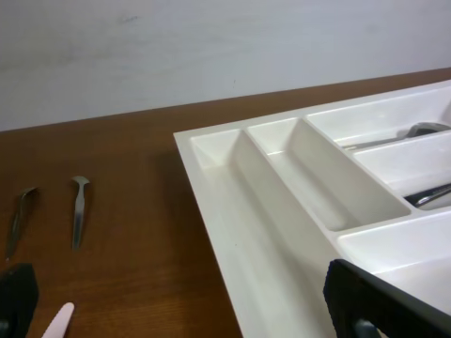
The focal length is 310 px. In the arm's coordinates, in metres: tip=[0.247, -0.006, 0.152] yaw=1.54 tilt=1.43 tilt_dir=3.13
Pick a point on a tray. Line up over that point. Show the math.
Tray: pixel (304, 206)
Spot straight below the gripper: below the image
Error right in the image ~ 0.098 m
Error up in the image ~ 0.146 m
Image right, in the arm's axes = (cos(yaw), sin(yaw)) = (cos(1.54), sin(1.54)) = (0.031, 1.000)
Image up, in the arm's axes = (-sin(yaw), cos(yaw)) = (-1.000, 0.031)
Move = error right * image right + error up * image up = 0.098 * (0.031, 1.000) + 0.146 * (-1.000, 0.031) = (-0.143, 0.103) m
Target = tip + move = (0.247, -0.006) + (-0.143, 0.103) = (0.104, 0.097) m
Length of the move = sqrt((-0.143)**2 + 0.103**2) = 0.176 m
Lined up to begin with (within 0.02 m)? 0.176 >= 0.02, so no
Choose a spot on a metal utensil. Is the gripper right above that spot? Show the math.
Metal utensil: pixel (79, 211)
Spot straight below the gripper: below the image
Error right in the image ~ -0.145 m
Error up in the image ~ 0.219 m
Image right, in the arm's axes = (cos(yaw), sin(yaw)) = (cos(1.54), sin(1.54)) = (0.031, 1.000)
Image up, in the arm's axes = (-sin(yaw), cos(yaw)) = (-1.000, 0.031)
Move = error right * image right + error up * image up = -0.145 * (0.031, 1.000) + 0.219 * (-1.000, 0.031) = (-0.223, -0.138) m
Target = tip + move = (0.247, -0.006) + (-0.223, -0.138) = (0.024, -0.144) m
Length of the move = sqrt((-0.223)**2 + (-0.138)**2) = 0.262 m
Lined up (within 0.02 m)? 0.262 >= 0.02, so no
